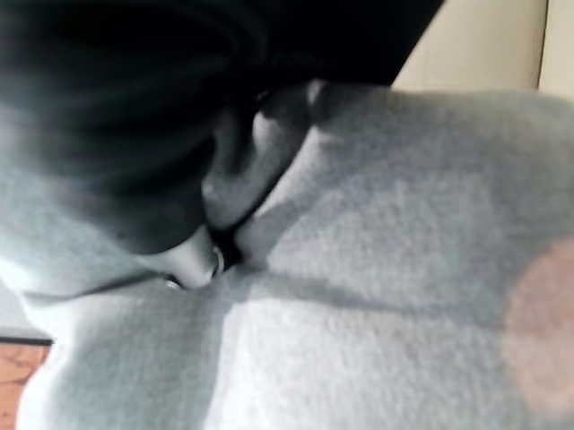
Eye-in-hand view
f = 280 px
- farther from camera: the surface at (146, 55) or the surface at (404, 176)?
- The surface at (404, 176)
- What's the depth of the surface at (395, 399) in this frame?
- Approx. 6.0 cm
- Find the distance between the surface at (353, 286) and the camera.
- Approx. 7.1 cm
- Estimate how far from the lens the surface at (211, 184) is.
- Approx. 7.7 cm
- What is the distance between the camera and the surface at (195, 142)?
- Approx. 6.1 cm
